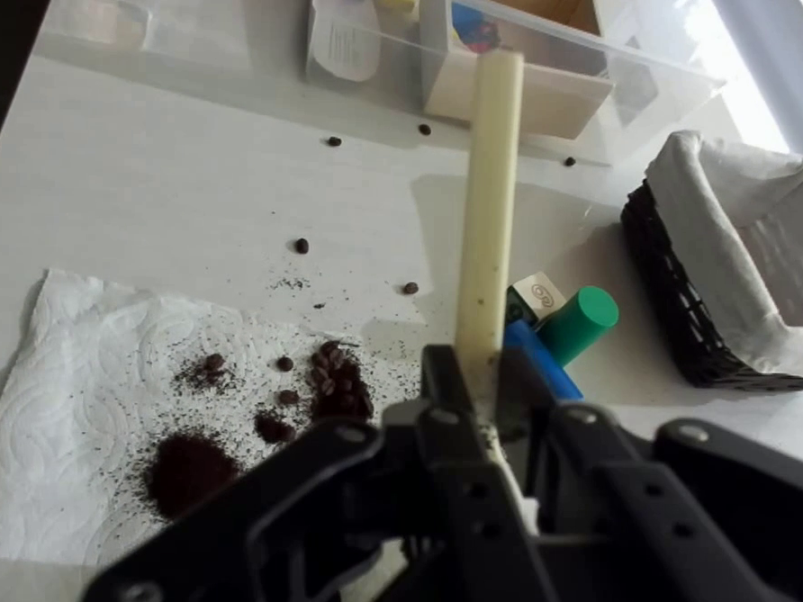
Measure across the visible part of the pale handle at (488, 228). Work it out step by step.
Actual span ~ 1.2 cm
Edges: (463, 226), (512, 230)
Span in pixels = sqrt((512 - 463)**2 + (230 - 226)**2) = 49 px
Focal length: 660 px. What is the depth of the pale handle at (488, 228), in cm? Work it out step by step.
Depth = focal length * actual span / span in pixels = 660 * 1.2 / 49 = 16.2 cm
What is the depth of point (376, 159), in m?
0.482
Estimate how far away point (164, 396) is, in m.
0.336
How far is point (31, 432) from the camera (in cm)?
30.5
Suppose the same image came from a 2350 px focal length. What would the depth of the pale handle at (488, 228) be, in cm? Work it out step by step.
Depth = focal length * actual span / span in pixels = 2350 * 1.2 / 49 = 57.6 cm
